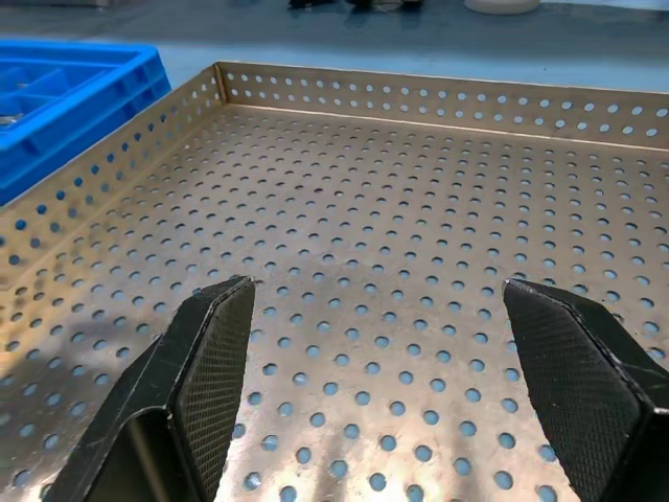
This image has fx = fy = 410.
[request] What depth does the camera see point column 114, row 275 at?
[reply] roughly 25.0 cm
[request] What depth does the camera see point column 509, row 468 at?
[reply] roughly 15.7 cm
[request] What depth does the camera see point column 292, row 146 at?
[reply] roughly 34.0 cm
